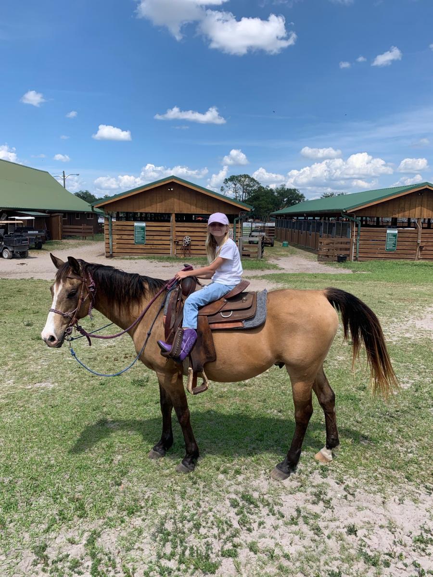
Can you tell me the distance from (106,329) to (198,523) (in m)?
5.92

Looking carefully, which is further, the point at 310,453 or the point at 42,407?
the point at 42,407

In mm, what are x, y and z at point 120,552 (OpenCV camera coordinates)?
(-743, 2057, 2764)

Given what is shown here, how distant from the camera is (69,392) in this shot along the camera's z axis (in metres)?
5.43

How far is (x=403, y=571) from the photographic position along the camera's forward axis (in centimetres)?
261

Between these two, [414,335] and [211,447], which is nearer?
[211,447]

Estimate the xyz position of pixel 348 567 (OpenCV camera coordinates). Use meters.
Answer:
(0.99, 2.08, 2.65)

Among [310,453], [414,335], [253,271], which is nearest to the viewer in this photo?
[310,453]

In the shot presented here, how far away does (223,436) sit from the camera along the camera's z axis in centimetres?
432

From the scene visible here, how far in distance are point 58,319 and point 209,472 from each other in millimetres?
2197

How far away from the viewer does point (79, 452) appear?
3996 millimetres

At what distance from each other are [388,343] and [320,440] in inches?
154

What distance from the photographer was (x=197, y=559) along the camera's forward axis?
270cm

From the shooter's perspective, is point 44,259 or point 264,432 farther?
point 44,259

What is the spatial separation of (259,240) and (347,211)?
5.46m

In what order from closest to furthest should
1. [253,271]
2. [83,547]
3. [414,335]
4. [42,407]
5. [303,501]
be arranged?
[83,547] → [303,501] → [42,407] → [414,335] → [253,271]

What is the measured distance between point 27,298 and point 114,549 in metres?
10.1

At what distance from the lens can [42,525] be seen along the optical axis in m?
3.02

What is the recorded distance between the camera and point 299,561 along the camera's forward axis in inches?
106

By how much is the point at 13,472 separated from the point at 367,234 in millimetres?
21829

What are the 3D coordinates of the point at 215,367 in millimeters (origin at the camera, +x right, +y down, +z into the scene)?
(-7, 822, 3689)

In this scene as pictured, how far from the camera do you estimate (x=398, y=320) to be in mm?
9031

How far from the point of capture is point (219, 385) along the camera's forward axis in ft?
19.2
